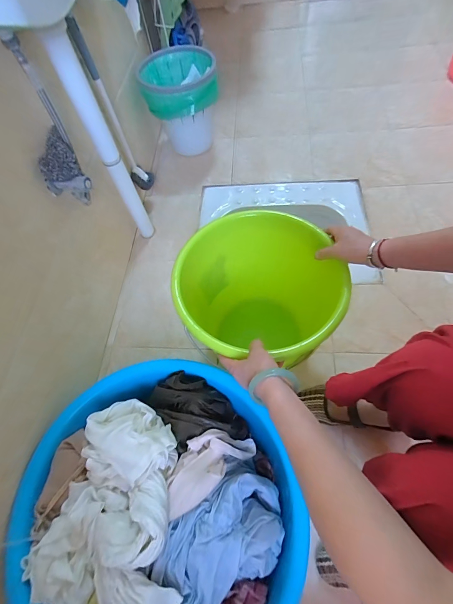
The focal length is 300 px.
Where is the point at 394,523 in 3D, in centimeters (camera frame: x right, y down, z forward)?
(13.6, 18.0, 24.0)

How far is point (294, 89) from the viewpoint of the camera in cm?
127.4

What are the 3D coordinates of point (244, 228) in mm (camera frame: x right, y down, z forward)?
(38, -152, 615)

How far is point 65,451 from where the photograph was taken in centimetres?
56.5

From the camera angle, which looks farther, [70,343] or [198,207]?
[198,207]

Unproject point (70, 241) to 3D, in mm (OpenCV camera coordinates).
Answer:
(-359, -138, 681)

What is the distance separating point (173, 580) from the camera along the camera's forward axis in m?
0.445

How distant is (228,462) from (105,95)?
922 millimetres

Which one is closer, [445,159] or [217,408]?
[217,408]

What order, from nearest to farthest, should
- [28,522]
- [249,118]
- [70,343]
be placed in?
[28,522], [70,343], [249,118]

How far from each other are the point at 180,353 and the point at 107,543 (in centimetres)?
42.7

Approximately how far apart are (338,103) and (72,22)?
0.982m

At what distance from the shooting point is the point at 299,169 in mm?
1072

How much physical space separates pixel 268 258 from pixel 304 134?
746mm

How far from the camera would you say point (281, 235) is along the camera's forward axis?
24.66 inches

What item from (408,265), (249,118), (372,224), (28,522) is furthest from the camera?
(249,118)

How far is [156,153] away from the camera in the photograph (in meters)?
1.191

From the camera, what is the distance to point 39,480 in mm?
533

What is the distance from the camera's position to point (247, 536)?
0.458 meters

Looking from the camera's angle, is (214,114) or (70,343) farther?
(214,114)

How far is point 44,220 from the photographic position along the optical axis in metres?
0.607

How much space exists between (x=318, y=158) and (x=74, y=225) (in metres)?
0.860

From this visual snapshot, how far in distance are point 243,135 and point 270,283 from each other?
75.3 cm
